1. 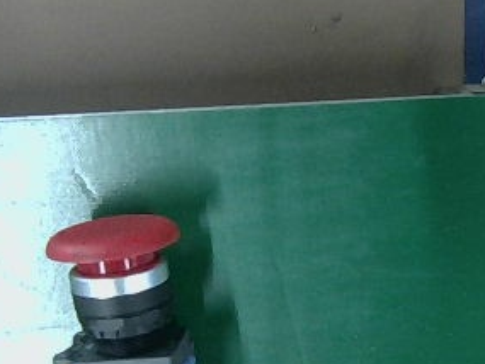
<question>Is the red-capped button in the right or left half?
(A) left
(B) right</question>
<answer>(A)</answer>
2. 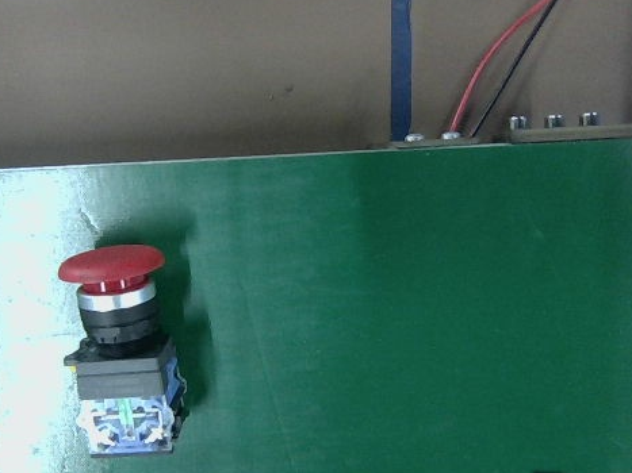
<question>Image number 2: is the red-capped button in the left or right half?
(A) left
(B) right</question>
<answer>(A)</answer>
